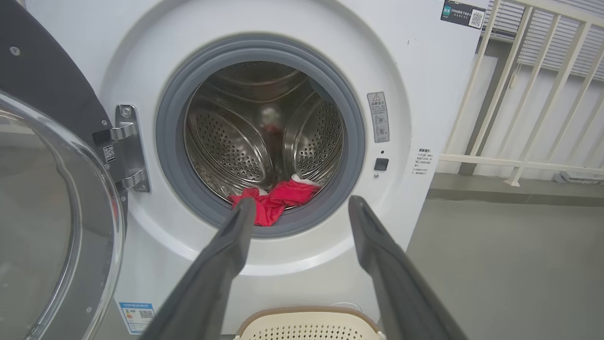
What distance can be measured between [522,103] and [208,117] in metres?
1.770

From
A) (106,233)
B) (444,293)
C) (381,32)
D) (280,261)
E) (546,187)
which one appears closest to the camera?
(106,233)

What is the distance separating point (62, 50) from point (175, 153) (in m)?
0.181

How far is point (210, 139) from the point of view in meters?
0.763

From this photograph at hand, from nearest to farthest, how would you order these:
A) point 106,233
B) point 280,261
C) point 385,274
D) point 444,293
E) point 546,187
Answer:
point 385,274 → point 106,233 → point 280,261 → point 444,293 → point 546,187

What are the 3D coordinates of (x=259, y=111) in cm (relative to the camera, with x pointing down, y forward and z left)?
(-17.9, 73.6, 13.0)

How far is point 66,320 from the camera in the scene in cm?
24.2

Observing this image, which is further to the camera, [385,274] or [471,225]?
[471,225]

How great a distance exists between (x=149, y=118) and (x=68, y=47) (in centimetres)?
12.7

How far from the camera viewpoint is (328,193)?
459mm

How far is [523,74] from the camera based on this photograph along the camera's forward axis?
137.7cm

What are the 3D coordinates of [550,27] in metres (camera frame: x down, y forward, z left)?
(-0.758, 1.184, -1.314)

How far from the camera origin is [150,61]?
332 mm

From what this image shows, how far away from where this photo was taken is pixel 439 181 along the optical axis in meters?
1.513

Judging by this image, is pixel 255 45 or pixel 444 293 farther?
pixel 444 293

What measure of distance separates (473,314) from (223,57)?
0.957m

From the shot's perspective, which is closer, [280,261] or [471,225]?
[280,261]

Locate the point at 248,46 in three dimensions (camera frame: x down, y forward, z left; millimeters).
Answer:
(-174, 337, 75)

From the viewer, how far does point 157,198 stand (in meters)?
0.408

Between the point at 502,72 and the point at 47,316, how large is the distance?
78.70 inches

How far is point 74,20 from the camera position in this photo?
0.289 m

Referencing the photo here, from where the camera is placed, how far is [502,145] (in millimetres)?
1489

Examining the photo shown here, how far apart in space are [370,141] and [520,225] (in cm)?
138.0
